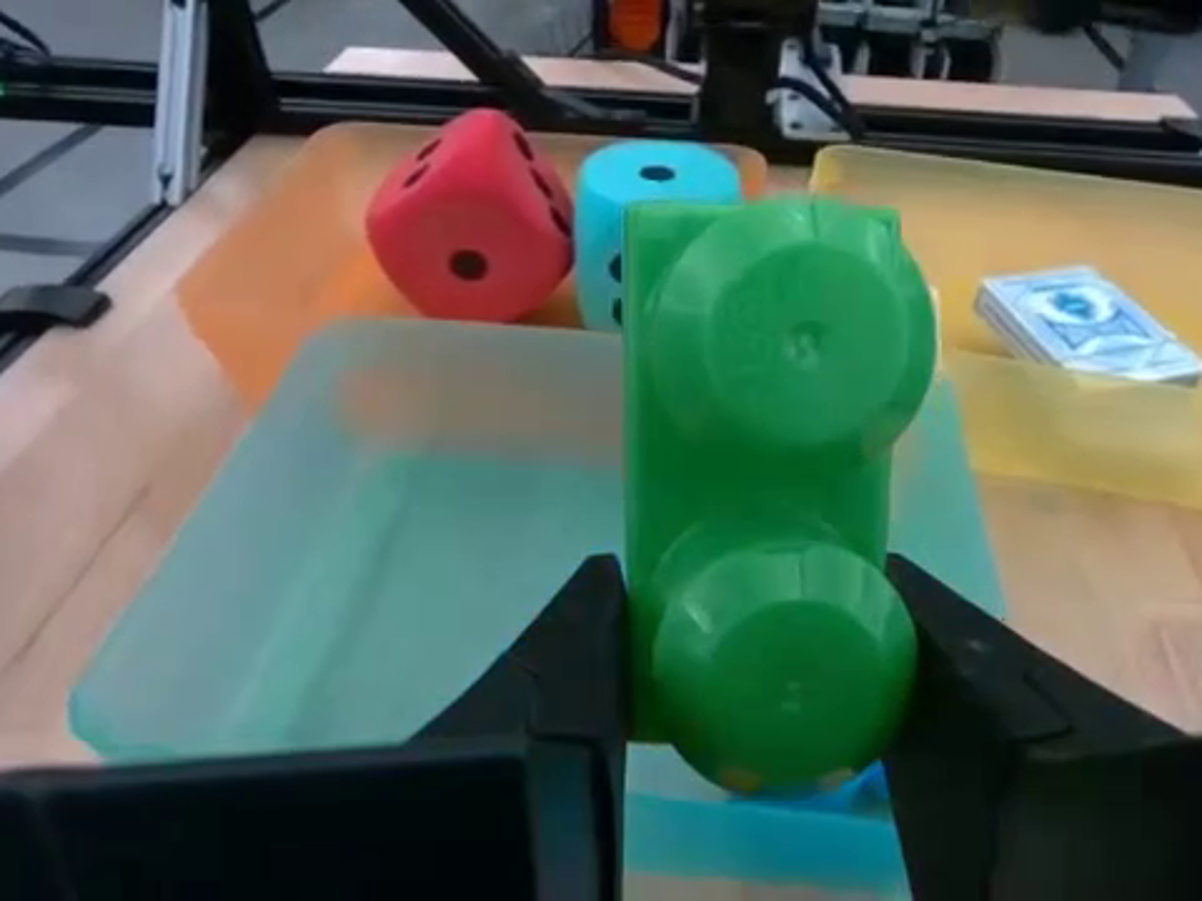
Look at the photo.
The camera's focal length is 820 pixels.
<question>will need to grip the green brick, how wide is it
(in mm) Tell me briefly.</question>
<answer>Close to 28 mm.</answer>
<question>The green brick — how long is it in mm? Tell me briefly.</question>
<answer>57 mm or so.</answer>
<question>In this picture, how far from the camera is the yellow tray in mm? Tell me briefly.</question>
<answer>330 mm, roughly.</answer>
